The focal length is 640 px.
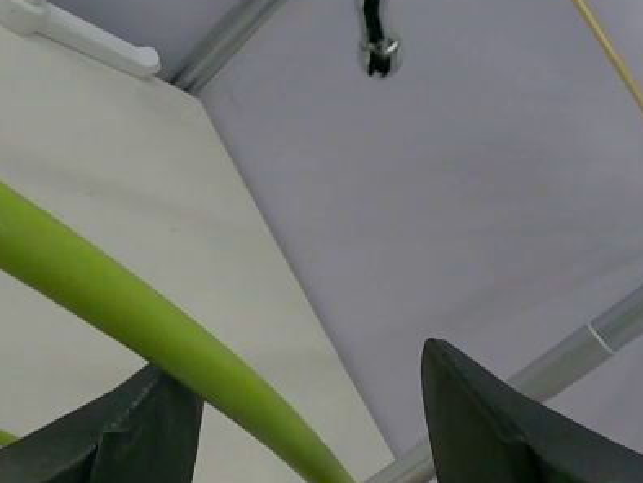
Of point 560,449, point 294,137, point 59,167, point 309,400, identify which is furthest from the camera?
point 294,137

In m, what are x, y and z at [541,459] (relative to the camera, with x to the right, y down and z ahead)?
(0.027, 0.027, 0.077)

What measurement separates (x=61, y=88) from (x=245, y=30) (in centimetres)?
30.3

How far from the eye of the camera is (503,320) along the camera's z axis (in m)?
0.622

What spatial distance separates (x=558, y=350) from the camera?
374 millimetres

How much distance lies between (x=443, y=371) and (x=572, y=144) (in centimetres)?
55.0

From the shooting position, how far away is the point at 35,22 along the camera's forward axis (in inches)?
23.91

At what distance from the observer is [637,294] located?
359mm

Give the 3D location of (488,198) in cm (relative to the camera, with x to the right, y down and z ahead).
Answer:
(16.9, -4.3, 64.9)

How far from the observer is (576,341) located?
36.9cm

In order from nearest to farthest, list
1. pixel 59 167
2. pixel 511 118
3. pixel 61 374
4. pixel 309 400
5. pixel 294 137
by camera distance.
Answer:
pixel 61 374, pixel 59 167, pixel 309 400, pixel 511 118, pixel 294 137

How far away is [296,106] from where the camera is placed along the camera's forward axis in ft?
2.584

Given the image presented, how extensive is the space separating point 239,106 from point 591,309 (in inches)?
19.46

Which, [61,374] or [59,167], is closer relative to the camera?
[61,374]

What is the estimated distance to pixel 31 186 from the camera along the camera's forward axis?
475 mm

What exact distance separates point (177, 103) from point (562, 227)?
47.4 centimetres

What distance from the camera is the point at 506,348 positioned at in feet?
2.024

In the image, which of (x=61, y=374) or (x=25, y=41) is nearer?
(x=61, y=374)

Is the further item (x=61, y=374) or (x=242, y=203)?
(x=242, y=203)

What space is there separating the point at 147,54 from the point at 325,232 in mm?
293

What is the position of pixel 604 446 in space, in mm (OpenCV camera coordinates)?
(38, 27, 83)

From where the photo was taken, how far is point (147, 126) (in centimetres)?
69.2

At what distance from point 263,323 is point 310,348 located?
0.070 meters
